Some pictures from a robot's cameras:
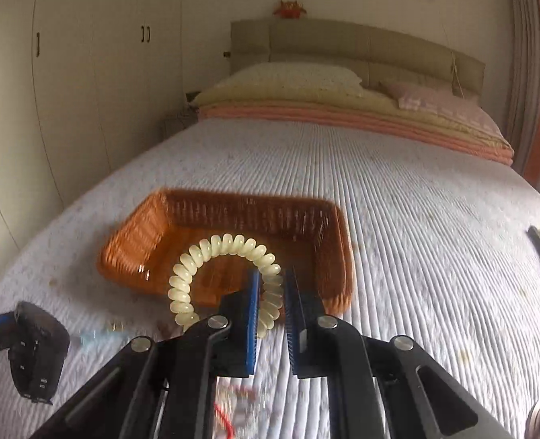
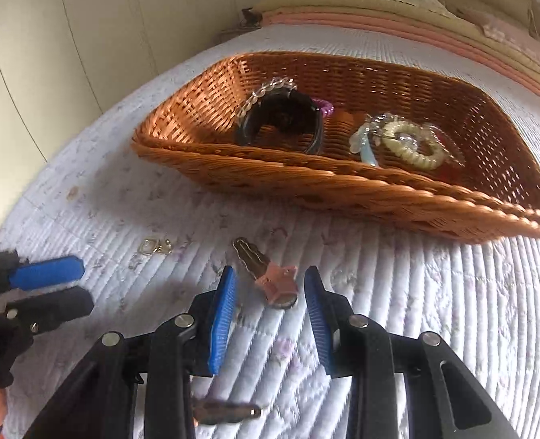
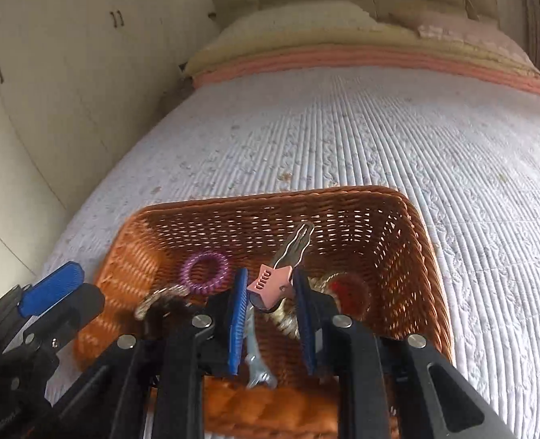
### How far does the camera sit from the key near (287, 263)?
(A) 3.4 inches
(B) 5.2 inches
B

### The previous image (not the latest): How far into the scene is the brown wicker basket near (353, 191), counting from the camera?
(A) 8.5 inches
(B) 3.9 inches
B

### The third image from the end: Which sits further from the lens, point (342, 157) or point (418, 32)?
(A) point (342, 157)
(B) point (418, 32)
B

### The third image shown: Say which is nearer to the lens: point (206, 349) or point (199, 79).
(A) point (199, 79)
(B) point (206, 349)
B

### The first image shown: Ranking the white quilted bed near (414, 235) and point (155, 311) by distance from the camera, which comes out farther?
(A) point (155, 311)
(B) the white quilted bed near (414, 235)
B

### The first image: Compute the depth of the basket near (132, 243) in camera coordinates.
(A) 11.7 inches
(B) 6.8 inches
A

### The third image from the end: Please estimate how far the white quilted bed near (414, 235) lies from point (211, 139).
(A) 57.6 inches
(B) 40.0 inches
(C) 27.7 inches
C

